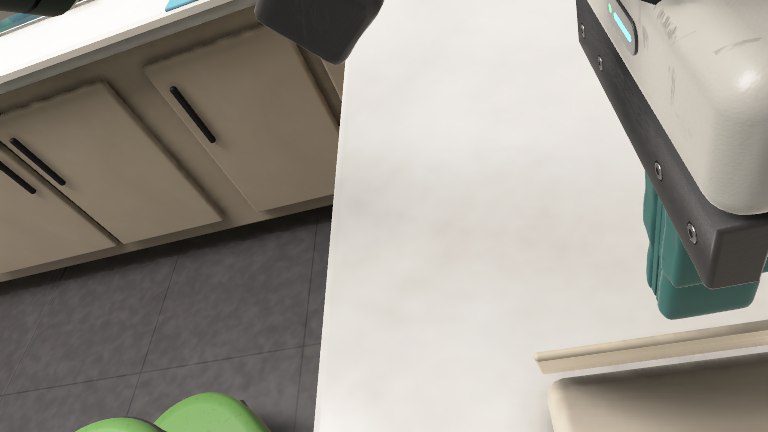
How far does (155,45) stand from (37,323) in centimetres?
140.5

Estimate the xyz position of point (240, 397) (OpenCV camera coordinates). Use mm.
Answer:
(-427, 540, 1516)

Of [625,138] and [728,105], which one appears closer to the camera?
[728,105]

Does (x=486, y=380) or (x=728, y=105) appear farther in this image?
(x=486, y=380)

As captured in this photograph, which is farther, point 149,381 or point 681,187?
point 149,381

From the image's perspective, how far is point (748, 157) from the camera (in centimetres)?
7.5

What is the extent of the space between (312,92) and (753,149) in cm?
134.9

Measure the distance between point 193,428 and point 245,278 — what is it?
68.1 cm

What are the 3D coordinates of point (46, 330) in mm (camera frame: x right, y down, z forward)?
(-1322, 449, 1996)

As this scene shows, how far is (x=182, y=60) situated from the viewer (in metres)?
1.288

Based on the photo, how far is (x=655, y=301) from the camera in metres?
0.387

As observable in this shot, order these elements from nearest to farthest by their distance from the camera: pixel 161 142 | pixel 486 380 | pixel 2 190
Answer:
pixel 486 380, pixel 161 142, pixel 2 190

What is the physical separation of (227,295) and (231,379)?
12.96 inches

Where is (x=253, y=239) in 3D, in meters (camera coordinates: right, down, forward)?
(-0.495, 0.089, 1.934)

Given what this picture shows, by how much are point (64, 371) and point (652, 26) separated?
2183mm

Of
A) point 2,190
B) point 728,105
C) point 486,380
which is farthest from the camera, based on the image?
point 2,190

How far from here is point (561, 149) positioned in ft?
1.682

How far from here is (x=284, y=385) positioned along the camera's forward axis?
1.492 meters

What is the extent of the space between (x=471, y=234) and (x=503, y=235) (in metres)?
0.030

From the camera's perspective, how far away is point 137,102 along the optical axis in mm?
1416

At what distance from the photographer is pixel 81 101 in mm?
1383

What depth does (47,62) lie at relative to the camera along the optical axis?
121.2cm

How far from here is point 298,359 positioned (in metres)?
1.533
